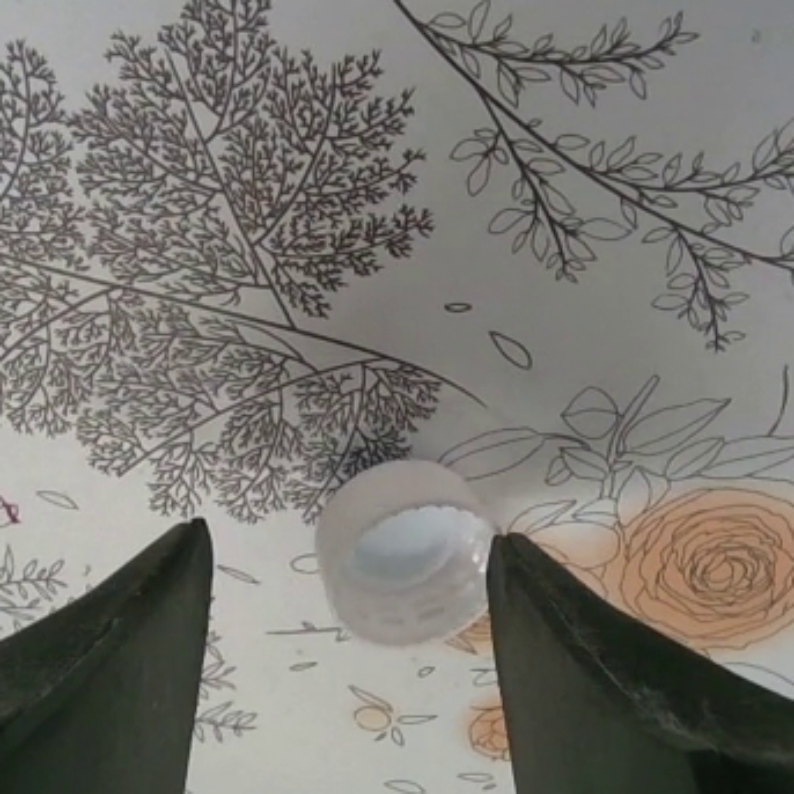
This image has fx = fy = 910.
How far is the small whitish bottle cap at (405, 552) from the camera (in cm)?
16.9
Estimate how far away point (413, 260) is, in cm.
13.9
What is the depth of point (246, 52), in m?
0.125
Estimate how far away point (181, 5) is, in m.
0.122
